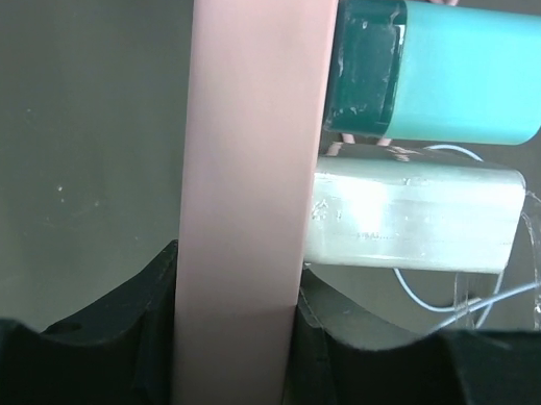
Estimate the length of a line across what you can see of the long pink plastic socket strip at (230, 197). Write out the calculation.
Real size: about 2.5 cm
Edges: (183, 194), (310, 202)
Size in the image = sqrt((310 - 183)^2 + (202 - 194)^2) = 127 px
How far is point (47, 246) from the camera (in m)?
0.222
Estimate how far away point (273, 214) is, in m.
0.082
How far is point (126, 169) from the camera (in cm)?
23.8
